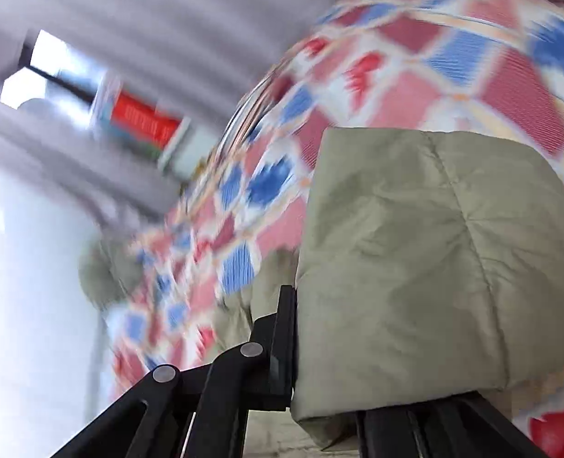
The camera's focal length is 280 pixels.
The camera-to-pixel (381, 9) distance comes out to 457 mm.
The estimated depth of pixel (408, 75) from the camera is 345 mm.
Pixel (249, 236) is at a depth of 589 mm.
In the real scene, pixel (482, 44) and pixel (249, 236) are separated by 548 mm, point to point.
